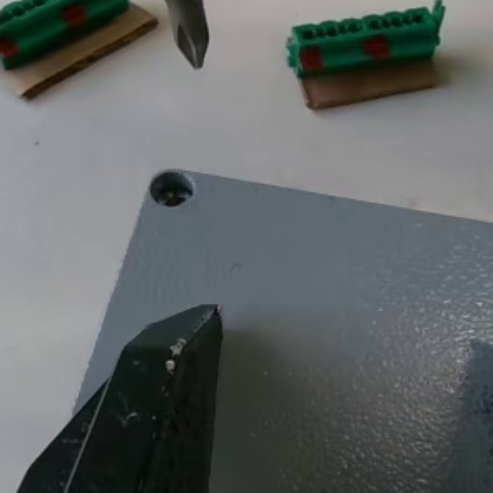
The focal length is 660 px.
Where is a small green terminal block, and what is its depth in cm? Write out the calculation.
Location: (335, 45)
Opposite edges: (288, 55), (438, 28)
Apparent size = sqrt((438 - 288)^2 + (55 - 28)^2) = 152 px
Real size ≈ 4.6 cm
Depth = focal length * real size / apparent size = 660 * 4.6 / 152 = 20.0 cm
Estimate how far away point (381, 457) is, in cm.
9.1
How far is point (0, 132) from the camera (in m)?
0.191
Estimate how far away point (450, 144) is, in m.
0.198
